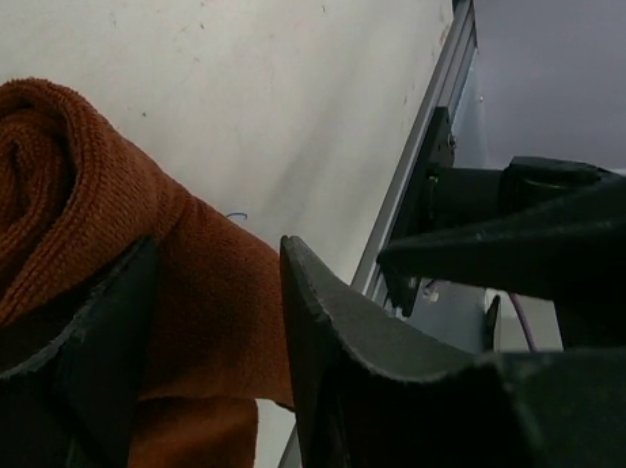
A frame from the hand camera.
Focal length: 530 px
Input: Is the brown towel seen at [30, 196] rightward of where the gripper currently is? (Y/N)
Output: N
